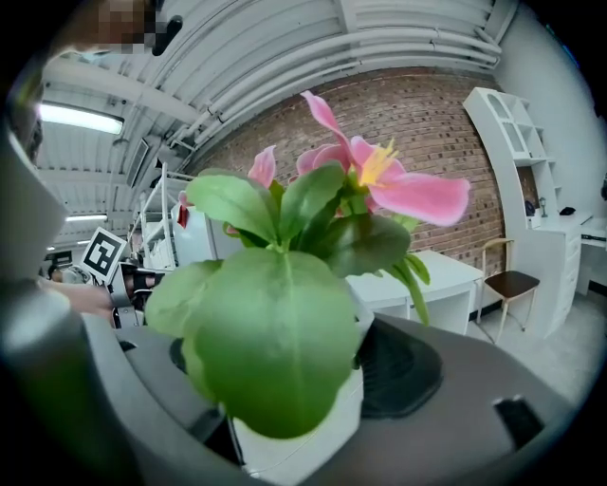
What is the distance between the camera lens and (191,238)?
886 mm

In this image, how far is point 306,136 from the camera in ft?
3.785

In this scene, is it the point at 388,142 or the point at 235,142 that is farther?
the point at 235,142

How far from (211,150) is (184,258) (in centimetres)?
159.2

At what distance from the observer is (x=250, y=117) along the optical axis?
135.0 cm

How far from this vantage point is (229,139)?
1481mm

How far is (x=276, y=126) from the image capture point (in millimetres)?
1248

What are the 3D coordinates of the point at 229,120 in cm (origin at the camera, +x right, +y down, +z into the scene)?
(-85.0, -134.5, 121.8)

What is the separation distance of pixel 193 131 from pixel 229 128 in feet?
1.564

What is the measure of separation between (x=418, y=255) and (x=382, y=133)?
1.003 meters

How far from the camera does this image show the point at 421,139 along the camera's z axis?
0.824 meters

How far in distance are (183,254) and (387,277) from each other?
4.719 ft

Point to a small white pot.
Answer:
[322,442]

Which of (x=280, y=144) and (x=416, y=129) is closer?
(x=416, y=129)

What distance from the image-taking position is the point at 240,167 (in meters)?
1.431

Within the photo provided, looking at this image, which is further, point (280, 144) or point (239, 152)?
point (239, 152)

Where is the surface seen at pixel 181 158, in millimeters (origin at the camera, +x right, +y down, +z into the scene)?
(-1809, -1202, 1545)

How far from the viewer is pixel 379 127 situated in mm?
933
